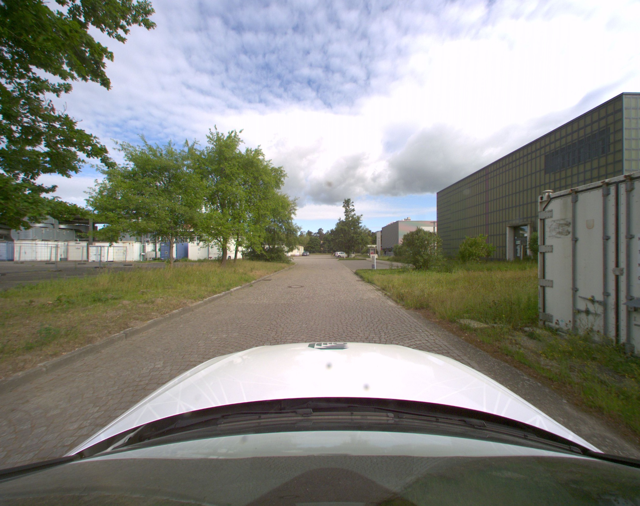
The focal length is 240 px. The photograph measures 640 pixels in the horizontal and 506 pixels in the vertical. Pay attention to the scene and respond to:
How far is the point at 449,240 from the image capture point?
32.9 meters

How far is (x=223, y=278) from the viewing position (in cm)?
1144

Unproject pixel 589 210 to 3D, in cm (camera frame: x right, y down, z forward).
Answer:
(417, -64, 377)

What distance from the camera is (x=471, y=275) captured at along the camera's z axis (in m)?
11.8

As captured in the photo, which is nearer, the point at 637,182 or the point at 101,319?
the point at 637,182

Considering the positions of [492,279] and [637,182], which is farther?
[492,279]

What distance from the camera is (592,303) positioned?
12.2 feet

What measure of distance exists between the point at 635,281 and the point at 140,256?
44960 millimetres

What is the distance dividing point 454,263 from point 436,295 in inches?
508

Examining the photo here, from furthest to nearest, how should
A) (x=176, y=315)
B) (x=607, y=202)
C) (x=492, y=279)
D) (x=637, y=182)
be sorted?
(x=492, y=279)
(x=176, y=315)
(x=607, y=202)
(x=637, y=182)

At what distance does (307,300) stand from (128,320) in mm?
4462

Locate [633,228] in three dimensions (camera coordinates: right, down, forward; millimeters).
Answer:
(4158, -305, 3224)

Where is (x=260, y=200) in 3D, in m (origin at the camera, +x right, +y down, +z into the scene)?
(-5.02, -3.94, 18.84)

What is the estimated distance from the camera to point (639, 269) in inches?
124

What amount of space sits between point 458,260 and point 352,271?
26.2 ft

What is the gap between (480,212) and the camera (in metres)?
26.4

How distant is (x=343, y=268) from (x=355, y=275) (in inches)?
243

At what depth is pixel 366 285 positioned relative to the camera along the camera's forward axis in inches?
443

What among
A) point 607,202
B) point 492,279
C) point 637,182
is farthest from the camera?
point 492,279

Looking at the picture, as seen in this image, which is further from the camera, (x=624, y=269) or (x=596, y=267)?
(x=596, y=267)

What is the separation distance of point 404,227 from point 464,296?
53188 mm

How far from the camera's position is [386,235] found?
6764 centimetres

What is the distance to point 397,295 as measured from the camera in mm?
7871
